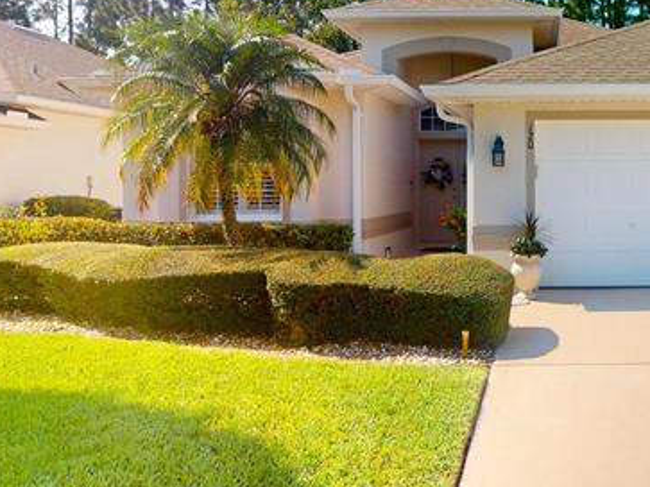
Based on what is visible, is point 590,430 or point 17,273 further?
point 17,273

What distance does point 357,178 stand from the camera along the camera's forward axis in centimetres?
1083

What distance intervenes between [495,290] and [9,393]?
12.4 feet

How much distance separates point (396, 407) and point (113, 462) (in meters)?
1.65

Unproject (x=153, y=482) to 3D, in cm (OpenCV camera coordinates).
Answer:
(-76, 120, 397)

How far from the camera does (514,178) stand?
28.2ft

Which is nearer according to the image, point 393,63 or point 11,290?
point 11,290

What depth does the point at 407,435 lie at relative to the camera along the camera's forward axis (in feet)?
14.0

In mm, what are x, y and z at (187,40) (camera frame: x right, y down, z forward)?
(-1643, -2756, 9433)

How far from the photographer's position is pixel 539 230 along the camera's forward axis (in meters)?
8.70

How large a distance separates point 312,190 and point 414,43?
4.47 metres

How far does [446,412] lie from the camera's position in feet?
15.0

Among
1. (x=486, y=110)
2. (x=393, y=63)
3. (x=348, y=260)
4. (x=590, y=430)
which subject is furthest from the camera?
(x=393, y=63)

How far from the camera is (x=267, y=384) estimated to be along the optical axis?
5587 mm

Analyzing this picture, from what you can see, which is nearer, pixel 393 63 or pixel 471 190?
pixel 471 190

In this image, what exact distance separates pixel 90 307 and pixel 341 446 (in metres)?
4.95

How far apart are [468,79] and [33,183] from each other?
36.2ft

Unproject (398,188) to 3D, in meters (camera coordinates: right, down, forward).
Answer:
(1.59, -1.13, 13.35)

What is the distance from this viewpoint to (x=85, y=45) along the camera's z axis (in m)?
36.8

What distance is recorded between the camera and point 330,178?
459 inches

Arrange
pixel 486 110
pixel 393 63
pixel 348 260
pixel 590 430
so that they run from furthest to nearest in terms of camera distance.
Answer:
pixel 393 63
pixel 486 110
pixel 348 260
pixel 590 430

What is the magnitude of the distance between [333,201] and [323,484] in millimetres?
8202

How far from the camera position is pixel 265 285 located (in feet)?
23.8
